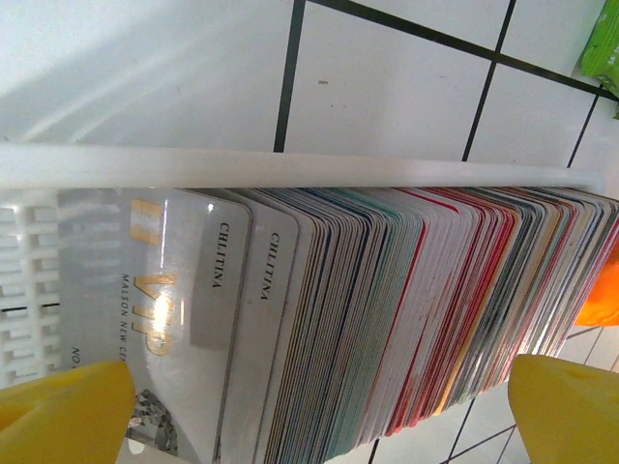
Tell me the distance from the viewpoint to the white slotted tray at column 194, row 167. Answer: 7.9 cm.
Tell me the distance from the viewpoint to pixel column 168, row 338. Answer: 10.4 cm.
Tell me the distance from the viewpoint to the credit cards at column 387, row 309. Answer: 10.5 cm.
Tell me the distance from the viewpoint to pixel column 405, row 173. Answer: 11.0 cm.
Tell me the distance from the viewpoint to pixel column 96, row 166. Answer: 7.0 cm.
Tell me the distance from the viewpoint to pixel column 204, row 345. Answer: 10.0 cm.
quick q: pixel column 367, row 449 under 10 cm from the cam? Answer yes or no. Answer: No.
